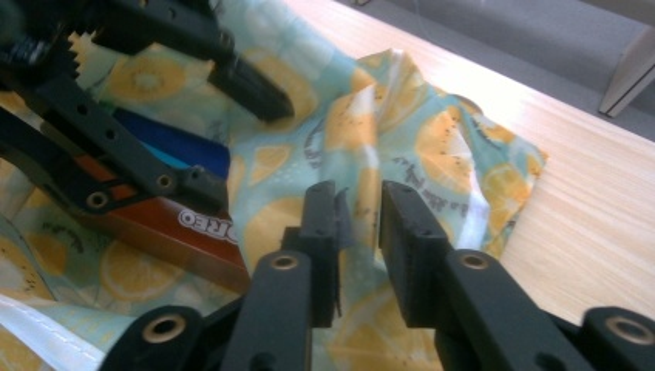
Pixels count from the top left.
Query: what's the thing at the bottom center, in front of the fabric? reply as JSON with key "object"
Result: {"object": "black gripper fingers"}
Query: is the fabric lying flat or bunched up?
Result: The fabric is bunched up and wrinkled.
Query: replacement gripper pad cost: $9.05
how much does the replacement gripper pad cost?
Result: The replacement gripper pad costs $9.05.
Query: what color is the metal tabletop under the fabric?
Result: It's light wood-grain, not metal.
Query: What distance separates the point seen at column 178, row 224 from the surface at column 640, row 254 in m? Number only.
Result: 0.308
